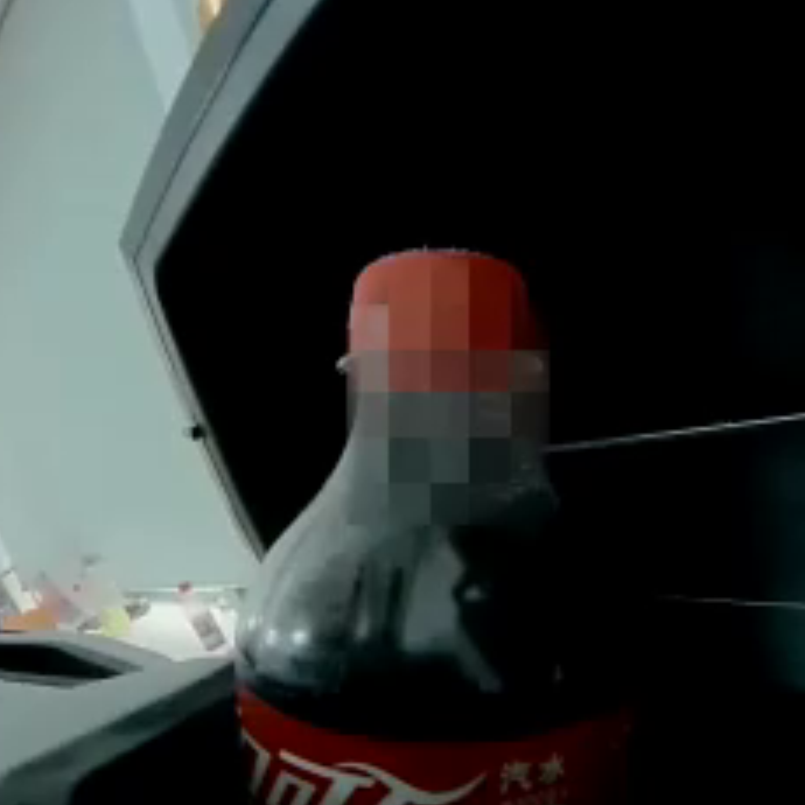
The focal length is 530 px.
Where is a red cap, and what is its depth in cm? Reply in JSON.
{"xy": [439, 302], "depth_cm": 7.6}
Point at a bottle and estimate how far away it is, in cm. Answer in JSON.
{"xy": [432, 764], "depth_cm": 5.7}
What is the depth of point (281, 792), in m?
0.06
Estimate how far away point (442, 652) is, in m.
0.06
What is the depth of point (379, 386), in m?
0.08
